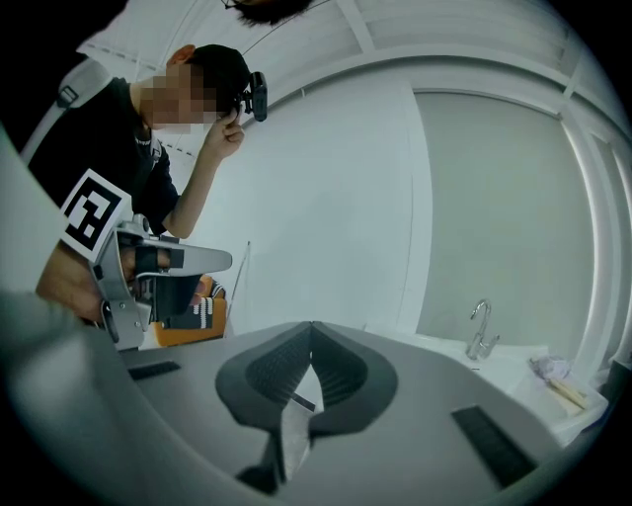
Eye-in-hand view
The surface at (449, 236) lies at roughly 61.5 centimeters from the camera.
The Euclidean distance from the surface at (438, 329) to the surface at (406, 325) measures 27.6 centimeters.
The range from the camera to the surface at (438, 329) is 60.2 centimeters.
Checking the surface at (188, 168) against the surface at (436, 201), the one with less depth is the surface at (436, 201).
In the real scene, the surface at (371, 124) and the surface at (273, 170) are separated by 82.0 centimeters, point to point.
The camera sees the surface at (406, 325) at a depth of 56.3 centimeters.
